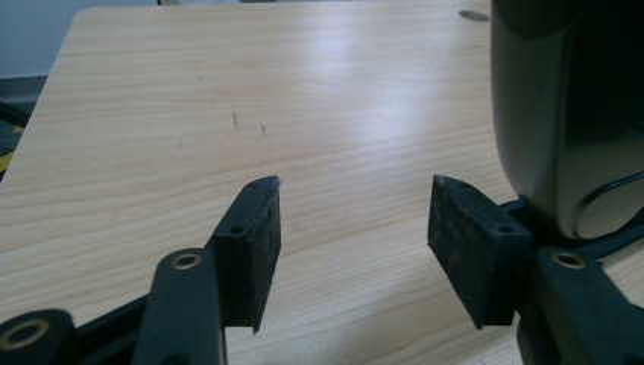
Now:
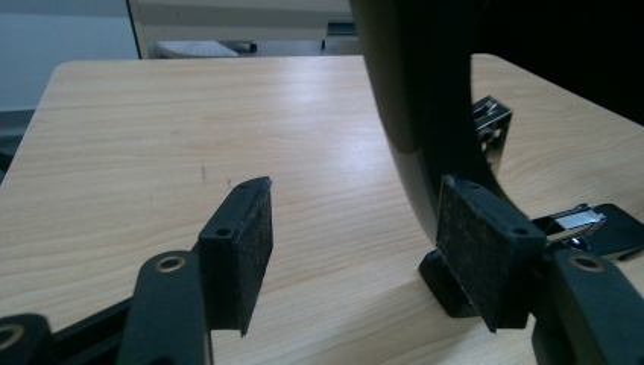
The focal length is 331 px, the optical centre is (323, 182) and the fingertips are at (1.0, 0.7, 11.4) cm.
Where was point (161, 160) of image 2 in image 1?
[189, 106]
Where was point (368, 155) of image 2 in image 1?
[416, 102]
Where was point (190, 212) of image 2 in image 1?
[223, 159]
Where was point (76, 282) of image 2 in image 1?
[105, 230]
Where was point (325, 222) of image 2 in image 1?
[373, 172]
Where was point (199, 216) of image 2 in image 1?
[232, 164]
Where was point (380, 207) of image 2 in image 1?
[434, 157]
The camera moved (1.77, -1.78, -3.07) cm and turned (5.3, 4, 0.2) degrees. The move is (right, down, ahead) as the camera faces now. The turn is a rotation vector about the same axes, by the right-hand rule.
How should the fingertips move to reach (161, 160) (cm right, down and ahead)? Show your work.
In image 1: (189, 106)
Lens distortion: small
Without the rotation = (189, 106) rotated by (-5.3, -4, -0.2) degrees = (164, 136)
Parallax in y = 136 - 160 = -24 px
Pixels from centre = 136 - 182 = -46 px
Depth = (focal length * move down - pixels from centre * move ahead) / parallax = (331 * (-1.78) - (-46) * (-3.07)) / (-24) = (-589.18 - 141.22) / (-24) = -730.4 / (-24) = 30.4 cm
Right of the camera = (x - centre x) * depth / focal length = (161 - 323) * 30.4 / 331 = -14.9 cm
Down from the camera = (y - centre y) * depth / focal length = (160 - 182) * 30.4 / 331 = -2.0 cm
From the fingertips = (right, down, depth) - fingertips = (-14.9, -2.0, 30.4) - (1.0, 0.7, 11.4) = (-15.9, -2.7, 19.0) cm
Between the fingers? no
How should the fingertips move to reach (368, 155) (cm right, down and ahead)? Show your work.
In image 1: (416, 102)
Lens distortion: small
Without the rotation = (416, 102) rotated by (-5.3, -4, -0.2) degrees = (390, 135)
Parallax in x = 390 - 368 = 22 px
Pixels from centre = 390 - 323 = 67 px
Depth = (focal length * move right - pixels from centre * move ahead) / parallax = (331 * 1.77 - 67 * (-3.07)) / 22 = (585.87 - (-205.69)) / 22 = 791.56 / 22 = 36.0 cm
Right of the camera = (x - centre x) * depth / focal length = (368 - 323) * 36.0 / 331 = 4.9 cm
Down from the camera = (y - centre y) * depth / focal length = (155 - 182) * 36.0 / 331 = -2.9 cm
From the fingertips = (right, down, depth) - fingertips = (4.9, -2.9, 36.0) - (1.0, 0.7, 11.4) = (3.9, -3.6, 24.6) cm
Between the fingers? no
